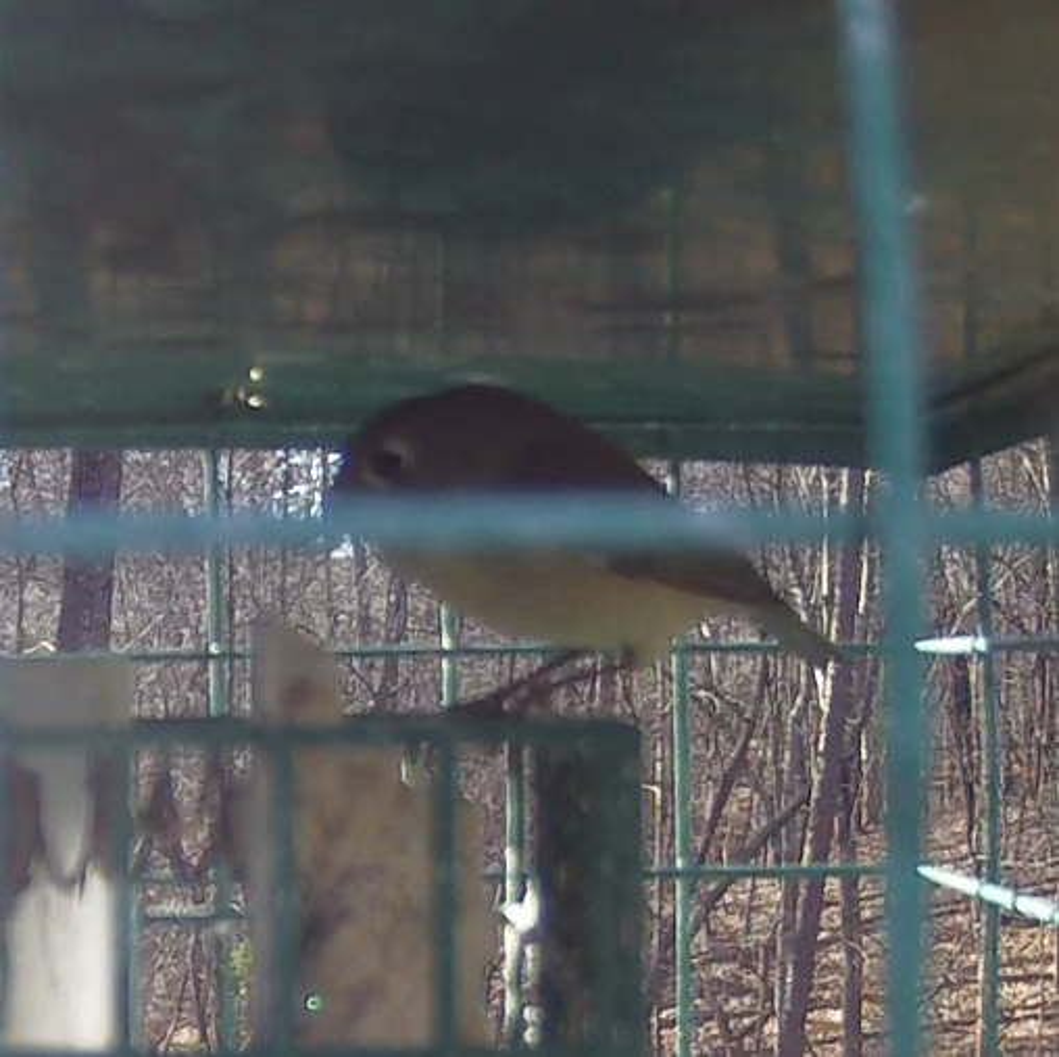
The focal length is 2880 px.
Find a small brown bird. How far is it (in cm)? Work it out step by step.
Pixel: (555, 578)
Endpoints: (363, 428), (822, 666)
Apparent span = √((822 − 363)² + (666 − 428)²) = 517 px
Real span ≈ 10.3 cm
Depth = focal length × real span ÷ apparent span = 2880 × 10.3 ÷ 517 = 57.4 cm
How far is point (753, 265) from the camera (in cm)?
53.0
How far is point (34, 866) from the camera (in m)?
0.450
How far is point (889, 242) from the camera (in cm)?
32.2
